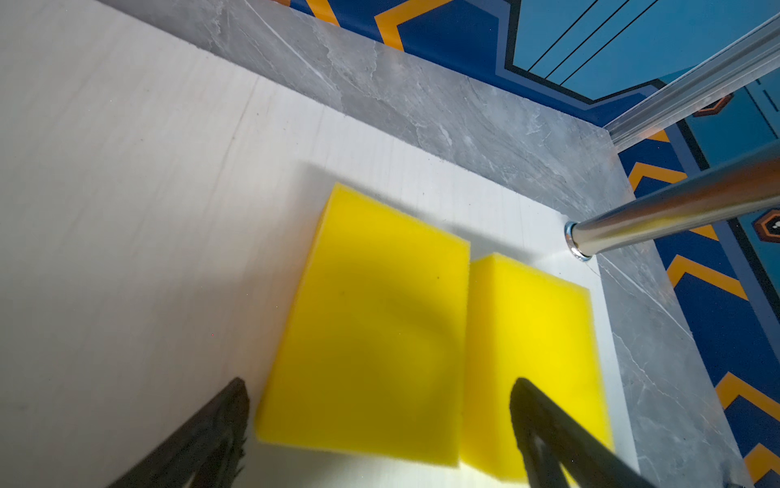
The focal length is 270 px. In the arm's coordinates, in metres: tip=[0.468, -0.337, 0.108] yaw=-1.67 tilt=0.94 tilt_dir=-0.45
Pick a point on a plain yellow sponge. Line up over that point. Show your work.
Plain yellow sponge: at (371, 330)
Spot straight below the gripper: (378, 397)
Error right in the image ≈ -0.003 m
Error up in the image ≈ 0.021 m
Image right, in the arm's axes = (cos(yaw), sin(yaw)) = (cos(-1.67), sin(-1.67)) = (-0.099, -0.995)
Image up, in the arm's axes = (-sin(yaw), cos(yaw)) = (0.995, -0.099)
Move = error right * image right + error up * image up = -0.003 * (-0.099, -0.995) + 0.021 * (0.995, -0.099) = (0.021, 0.001) m
Target = tip + move = (0.468, -0.337) + (0.021, 0.001) = (0.489, -0.336) m
Length of the move = sqrt(0.021^2 + 0.001^2) = 0.021 m
Already lined up (within 0.02 m)? 0.021 >= 0.02, so no
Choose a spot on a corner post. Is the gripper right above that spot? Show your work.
Corner post: at (675, 206)
Spot straight below the gripper: (378, 397)
Error right in the image ≈ 0.177 m
Error up in the image ≈ 0.089 m
Image right, in the arm's axes = (cos(yaw), sin(yaw)) = (cos(-1.67), sin(-1.67)) = (-0.099, -0.995)
Image up, in the arm's axes = (-sin(yaw), cos(yaw)) = (0.995, -0.099)
Move = error right * image right + error up * image up = 0.177 * (-0.099, -0.995) + 0.089 * (0.995, -0.099) = (0.071, -0.185) m
Target = tip + move = (0.468, -0.337) + (0.071, -0.185) = (0.539, -0.522) m
Length of the move = sqrt(0.071^2 + (-0.185)^2) = 0.198 m
Lined up (within 0.02 m)? 0.198 >= 0.02, so no
